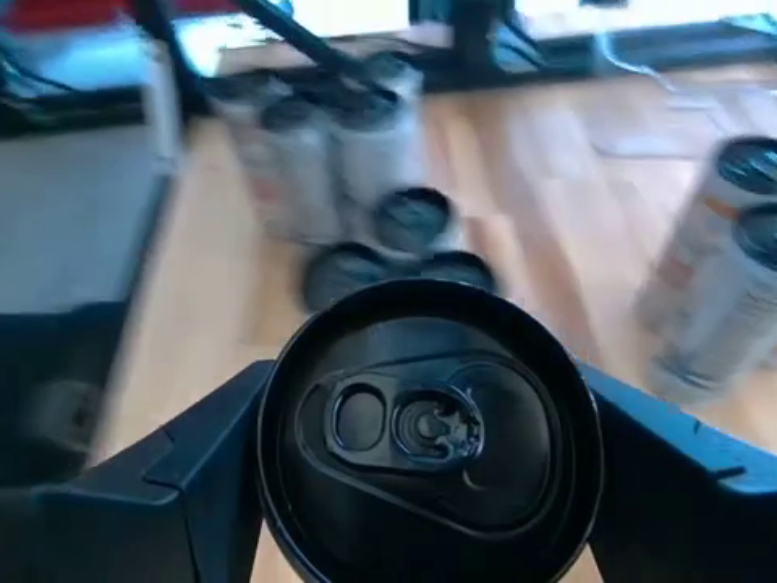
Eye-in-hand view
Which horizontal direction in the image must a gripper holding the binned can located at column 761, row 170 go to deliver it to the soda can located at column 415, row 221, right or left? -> Left
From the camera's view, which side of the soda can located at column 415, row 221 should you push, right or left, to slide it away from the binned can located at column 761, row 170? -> Right
